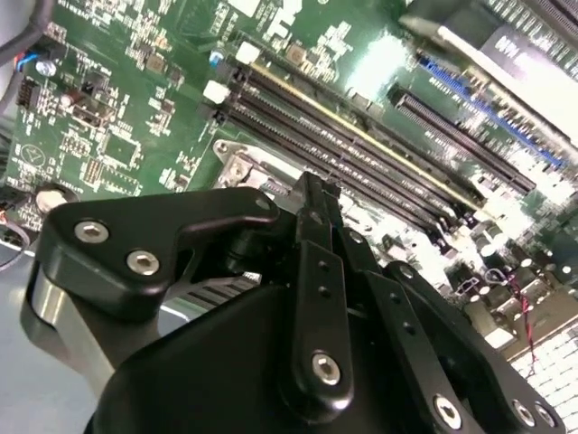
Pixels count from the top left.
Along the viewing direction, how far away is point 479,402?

It's 8.3 centimetres away.

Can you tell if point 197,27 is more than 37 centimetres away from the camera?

Nope.

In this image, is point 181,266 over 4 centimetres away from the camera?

Yep.

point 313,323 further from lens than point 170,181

Nope.

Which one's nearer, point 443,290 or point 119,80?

point 119,80

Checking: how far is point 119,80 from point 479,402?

I'd say 18.4 centimetres.

